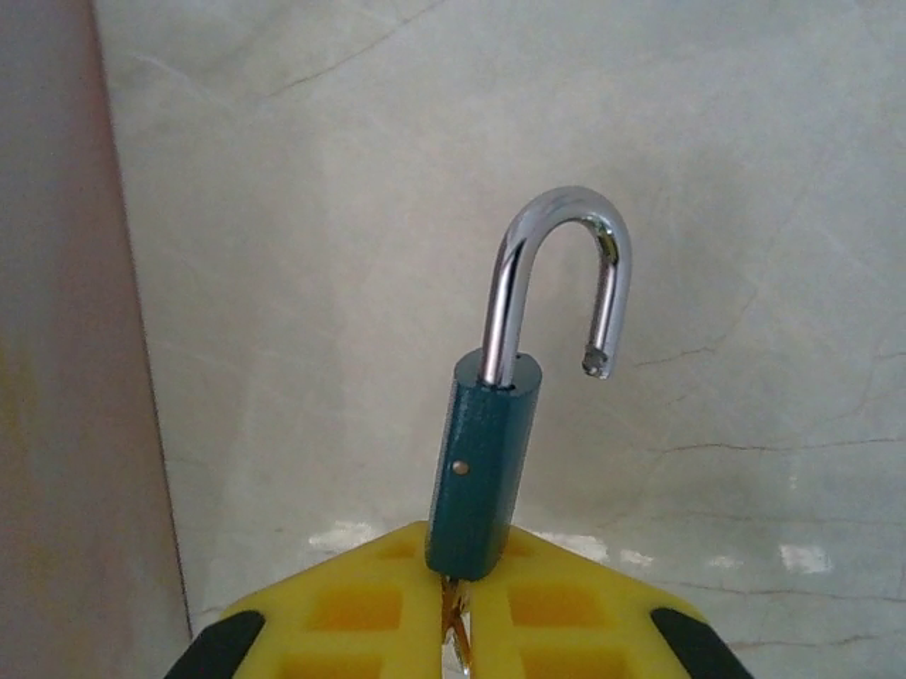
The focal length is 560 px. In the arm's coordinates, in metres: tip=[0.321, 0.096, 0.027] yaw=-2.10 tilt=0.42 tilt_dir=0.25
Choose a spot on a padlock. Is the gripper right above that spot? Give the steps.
Padlock: at (482, 467)
Going straight down, the gripper lands at: (482, 503)
Gap right in the image ≈ 0.010 m
Gap up in the image ≈ 0.024 m
Image right, in the arm's axes = (cos(yaw), sin(yaw)) = (cos(-2.10), sin(-2.10)) = (-0.505, -0.863)
Image up, in the arm's axes = (-sin(yaw), cos(yaw)) = (0.863, -0.505)
Move = gap right × image right + gap up × image up = 0.010 × (-0.505, -0.863) + 0.024 × (0.863, -0.505) = (0.016, -0.021) m
New position = tip + move = (0.321, 0.096) + (0.016, -0.021) = (0.337, 0.075) m
Distance to move = √(0.016² + (-0.021)²) = 0.026 m
Lined up (within 0.02 m)? 0.026 ≥ 0.02, so no
